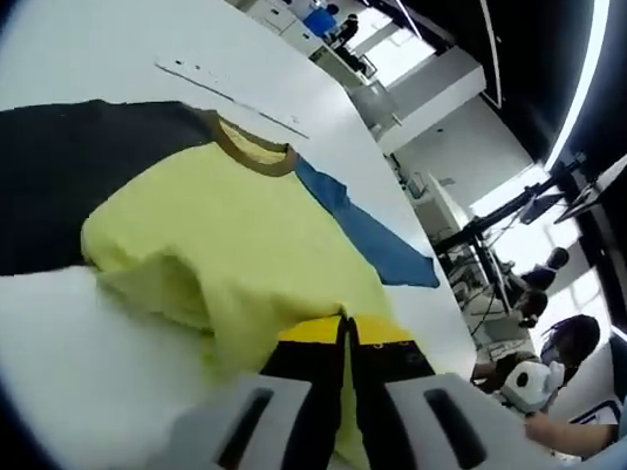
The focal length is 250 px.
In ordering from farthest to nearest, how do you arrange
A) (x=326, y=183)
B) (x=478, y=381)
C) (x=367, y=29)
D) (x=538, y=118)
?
(x=367, y=29)
(x=538, y=118)
(x=478, y=381)
(x=326, y=183)

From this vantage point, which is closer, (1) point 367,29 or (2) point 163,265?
(2) point 163,265

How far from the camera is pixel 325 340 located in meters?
0.096

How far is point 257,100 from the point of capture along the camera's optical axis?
0.342 m

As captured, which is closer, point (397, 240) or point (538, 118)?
point (397, 240)

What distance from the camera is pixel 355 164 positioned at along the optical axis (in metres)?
0.526

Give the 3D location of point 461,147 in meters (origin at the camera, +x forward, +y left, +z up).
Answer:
(4.023, -2.889, 1.706)

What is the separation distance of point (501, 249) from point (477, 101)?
121.73 inches

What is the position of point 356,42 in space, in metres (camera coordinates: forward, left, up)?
(4.850, -0.960, 4.883)

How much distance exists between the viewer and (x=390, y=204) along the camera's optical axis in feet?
1.883

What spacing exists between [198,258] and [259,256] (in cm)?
6.0

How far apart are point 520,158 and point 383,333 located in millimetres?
5239

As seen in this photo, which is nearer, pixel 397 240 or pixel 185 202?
pixel 185 202

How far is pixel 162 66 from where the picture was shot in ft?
0.684

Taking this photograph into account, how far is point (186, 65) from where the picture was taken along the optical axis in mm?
245

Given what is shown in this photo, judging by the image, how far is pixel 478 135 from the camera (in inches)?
149.62

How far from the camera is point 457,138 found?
13.317 ft

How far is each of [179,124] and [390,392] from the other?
0.833 ft

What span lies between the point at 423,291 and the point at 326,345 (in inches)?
16.75

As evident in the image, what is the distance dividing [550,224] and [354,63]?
4330 mm

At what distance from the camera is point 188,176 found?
0.598 ft

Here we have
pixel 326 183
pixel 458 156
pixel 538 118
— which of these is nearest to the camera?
pixel 326 183

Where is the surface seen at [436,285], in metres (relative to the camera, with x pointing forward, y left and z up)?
(0.518, -0.282, -0.123)
